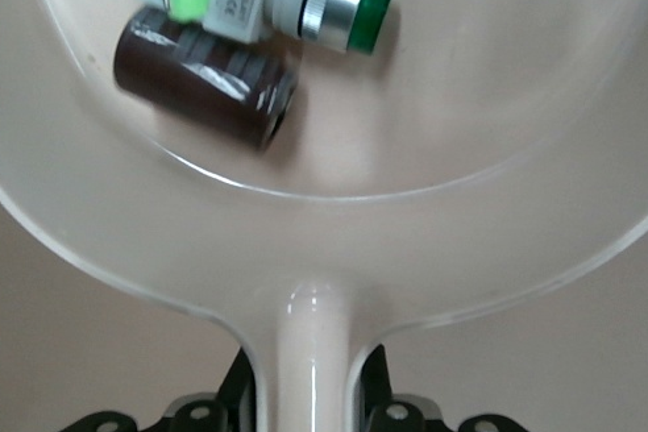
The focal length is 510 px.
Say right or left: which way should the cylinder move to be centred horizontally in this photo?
right

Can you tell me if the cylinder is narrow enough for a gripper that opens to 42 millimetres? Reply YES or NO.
YES

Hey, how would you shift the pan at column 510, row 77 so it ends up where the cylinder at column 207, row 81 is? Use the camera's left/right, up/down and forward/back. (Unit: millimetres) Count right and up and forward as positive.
(-106, -3, -6)

